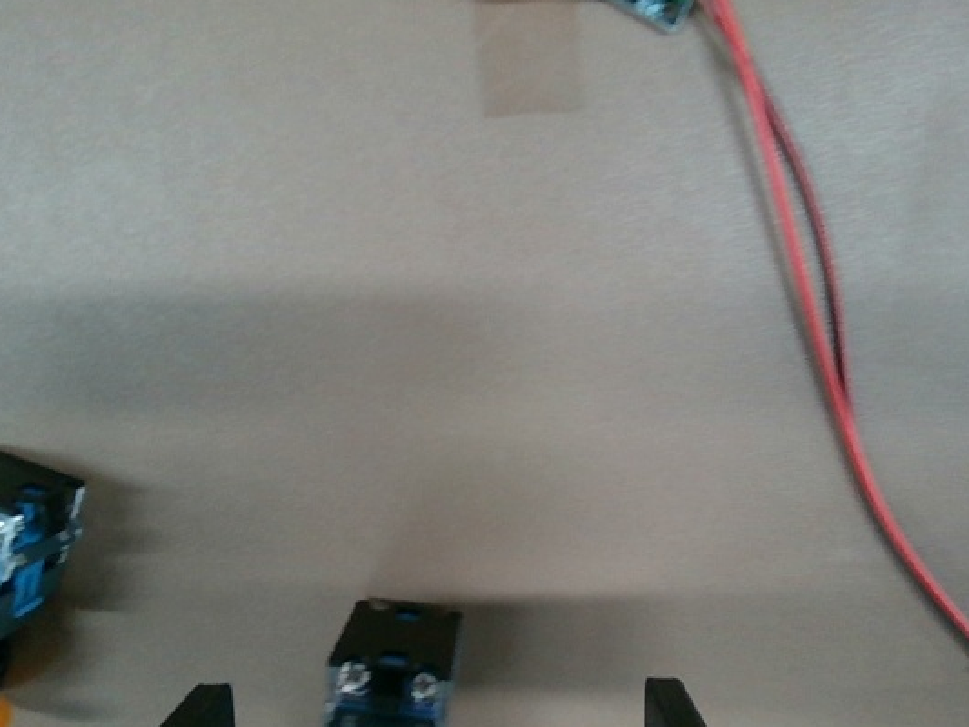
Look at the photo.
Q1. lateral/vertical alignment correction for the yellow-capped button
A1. 1.3 cm to the left, then 0.2 cm down

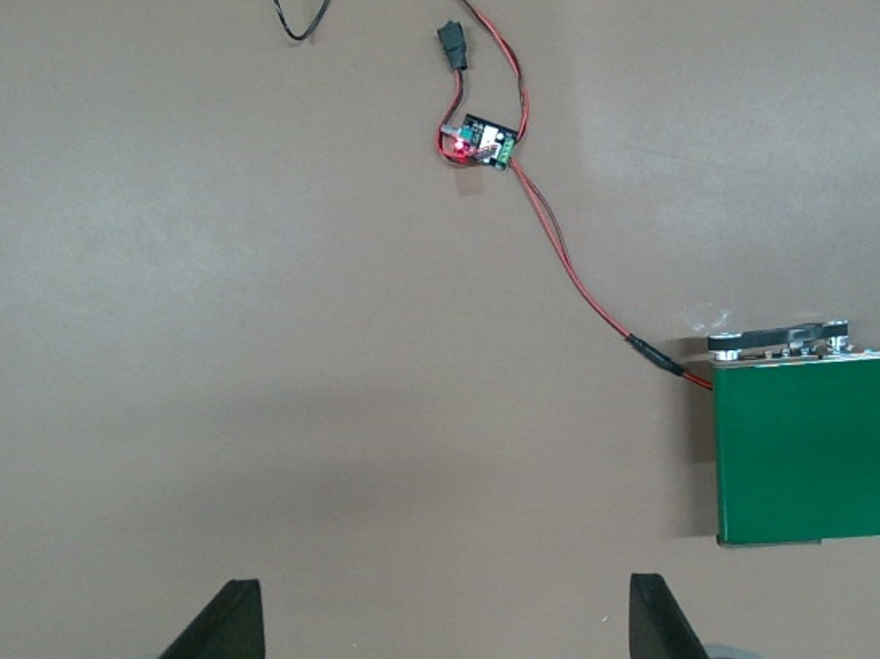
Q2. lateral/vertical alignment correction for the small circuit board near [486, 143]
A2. 0.7 cm to the right, then 21.3 cm up

